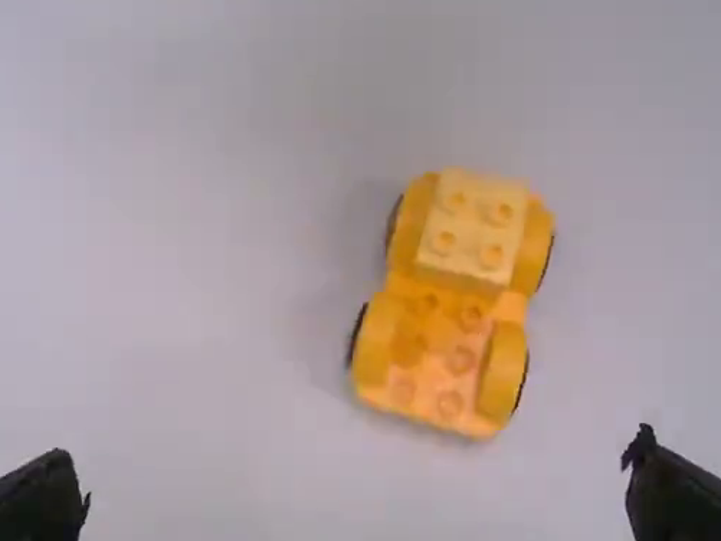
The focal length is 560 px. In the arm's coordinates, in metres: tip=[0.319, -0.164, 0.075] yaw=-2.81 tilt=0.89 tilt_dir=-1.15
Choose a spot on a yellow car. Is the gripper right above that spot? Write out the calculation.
Yellow car: at (462, 312)
Where the gripper would land: (390, 503)
Error right in the image ≈ 0.028 m
Error up in the image ≈ 0.061 m
Image right, in the arm's axes = (cos(yaw), sin(yaw)) = (cos(-2.81), sin(-2.81)) = (-0.946, -0.326)
Image up, in the arm's axes = (-sin(yaw), cos(yaw)) = (0.326, -0.946)
Move = error right · image right + error up · image up = 0.028 · (-0.946, -0.326) + 0.061 · (0.326, -0.946) = (-0.007, -0.067) m
New position = tip + move = (0.319, -0.164) + (-0.007, -0.067) = (0.312, -0.231) m
Distance to move = √((-0.007)² + (-0.067)²) = 0.067 m
Lined up (within 0.02 m)? 0.067 ≥ 0.02, so no
